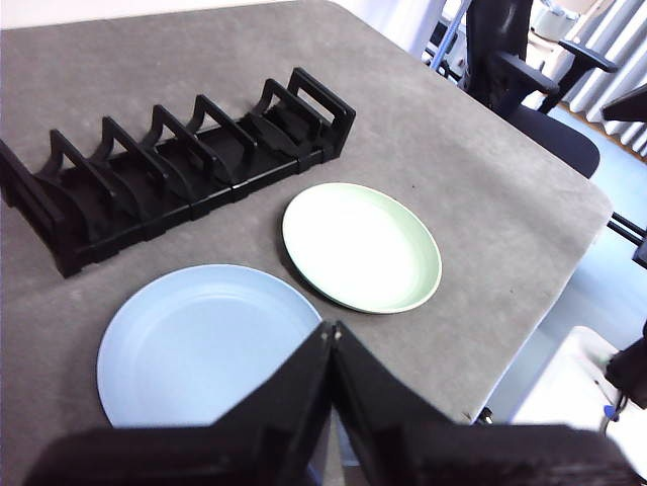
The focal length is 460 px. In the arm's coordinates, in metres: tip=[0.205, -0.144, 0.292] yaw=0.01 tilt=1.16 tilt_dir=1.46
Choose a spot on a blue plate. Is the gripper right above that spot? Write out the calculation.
Blue plate: at (203, 343)
Going straight down, the gripper lands: below the image
Error right in the image ~ -0.046 m
Error up in the image ~ 0.157 m
Image right, in the arm's axes = (cos(yaw), sin(yaw)) = (cos(0.01), sin(0.01)) = (1.000, 0.010)
Image up, in the arm's axes = (-sin(yaw), cos(yaw)) = (-0.010, 1.000)
Move = error right * image right + error up * image up = -0.046 * (1.000, 0.010) + 0.157 * (-0.010, 1.000) = (-0.048, 0.157) m
New position = tip + move = (0.205, -0.144) + (-0.048, 0.157) = (0.157, 0.013) m
Length of the move = sqrt((-0.048)**2 + 0.157**2) = 0.164 m
Lined up (within 0.02 m)? 0.164 >= 0.02, so no
